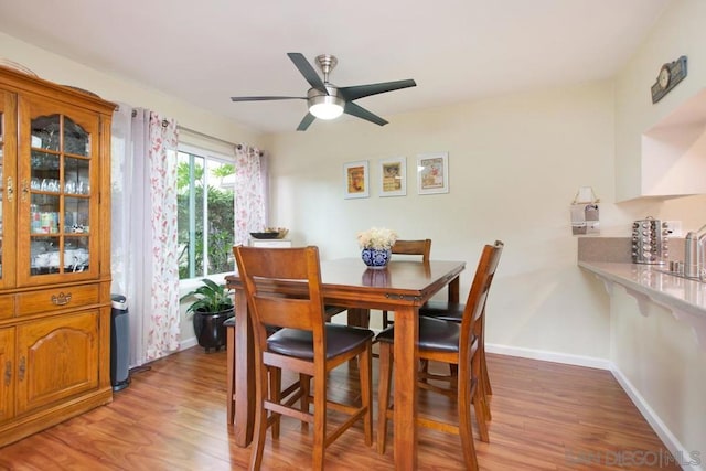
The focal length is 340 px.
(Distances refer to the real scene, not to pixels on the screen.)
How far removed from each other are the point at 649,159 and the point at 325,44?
2209mm

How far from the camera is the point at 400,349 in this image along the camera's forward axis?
1.43 metres

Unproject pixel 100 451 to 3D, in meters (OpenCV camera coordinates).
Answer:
(-1.28, 1.10, 1.73)

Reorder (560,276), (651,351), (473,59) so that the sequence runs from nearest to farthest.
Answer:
(651,351) → (473,59) → (560,276)

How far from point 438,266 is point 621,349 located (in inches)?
61.3

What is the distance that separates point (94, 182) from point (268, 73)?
4.73ft

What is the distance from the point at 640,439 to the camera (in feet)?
5.90

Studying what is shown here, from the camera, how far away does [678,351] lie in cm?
167

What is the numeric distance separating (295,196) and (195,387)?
2344 mm

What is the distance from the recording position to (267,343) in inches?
62.9

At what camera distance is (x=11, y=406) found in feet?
5.90

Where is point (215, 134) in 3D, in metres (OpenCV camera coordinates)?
(-1.46, -1.08, 3.62)

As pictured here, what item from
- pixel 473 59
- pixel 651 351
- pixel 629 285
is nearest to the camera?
pixel 629 285

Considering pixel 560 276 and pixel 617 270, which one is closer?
pixel 617 270

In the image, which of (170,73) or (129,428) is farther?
(170,73)

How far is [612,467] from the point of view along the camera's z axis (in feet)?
5.27

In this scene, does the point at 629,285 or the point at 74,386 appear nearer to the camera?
the point at 629,285

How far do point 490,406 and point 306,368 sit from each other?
1.38m

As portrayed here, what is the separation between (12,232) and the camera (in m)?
1.83

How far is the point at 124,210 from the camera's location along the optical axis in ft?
8.78

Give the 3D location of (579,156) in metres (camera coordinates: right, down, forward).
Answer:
(1.89, -0.66, 2.84)

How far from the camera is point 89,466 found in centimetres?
163

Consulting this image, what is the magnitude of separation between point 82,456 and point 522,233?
3.35 m
